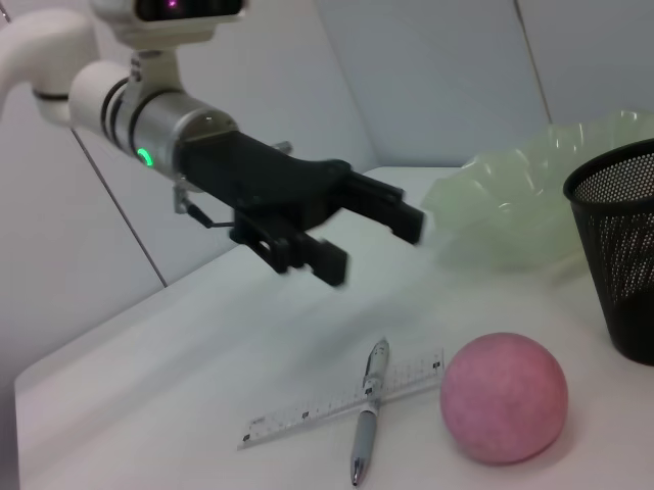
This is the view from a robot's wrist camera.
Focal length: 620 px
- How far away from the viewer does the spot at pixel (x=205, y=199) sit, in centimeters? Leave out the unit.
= 88.8
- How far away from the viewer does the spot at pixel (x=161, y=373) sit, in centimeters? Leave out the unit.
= 61.2
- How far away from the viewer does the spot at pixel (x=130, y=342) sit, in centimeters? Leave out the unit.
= 72.9
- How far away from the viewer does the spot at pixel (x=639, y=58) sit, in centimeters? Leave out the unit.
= 52.6
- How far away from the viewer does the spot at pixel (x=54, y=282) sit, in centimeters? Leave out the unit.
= 80.9
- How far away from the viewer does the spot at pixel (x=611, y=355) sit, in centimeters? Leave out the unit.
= 36.8
